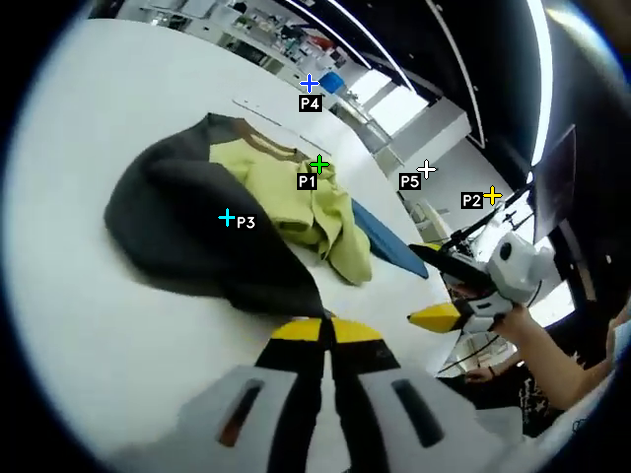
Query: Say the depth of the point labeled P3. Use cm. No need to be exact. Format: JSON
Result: {"estimate_cm": 15}
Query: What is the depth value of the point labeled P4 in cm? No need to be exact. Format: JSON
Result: {"estimate_cm": 188}
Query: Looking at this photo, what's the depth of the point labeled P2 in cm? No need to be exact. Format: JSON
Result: {"estimate_cm": 364}
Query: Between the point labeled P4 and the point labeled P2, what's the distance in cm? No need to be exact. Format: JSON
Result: {"estimate_cm": 452}
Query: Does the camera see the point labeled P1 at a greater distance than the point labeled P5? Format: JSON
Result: {"estimate": false}
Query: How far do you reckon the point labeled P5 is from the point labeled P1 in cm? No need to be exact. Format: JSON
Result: {"estimate_cm": 554}
